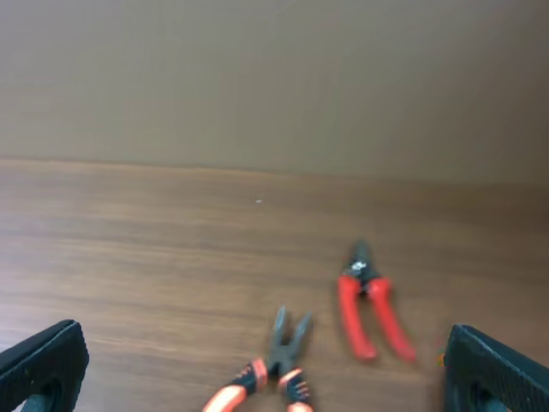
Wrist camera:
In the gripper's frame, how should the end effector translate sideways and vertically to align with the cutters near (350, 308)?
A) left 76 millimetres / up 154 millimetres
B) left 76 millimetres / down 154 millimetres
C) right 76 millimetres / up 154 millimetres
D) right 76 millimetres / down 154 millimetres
D) right 76 millimetres / down 154 millimetres
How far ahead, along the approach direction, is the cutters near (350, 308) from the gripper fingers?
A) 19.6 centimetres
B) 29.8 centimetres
A) 19.6 centimetres
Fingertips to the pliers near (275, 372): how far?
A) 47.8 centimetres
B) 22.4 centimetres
B) 22.4 centimetres
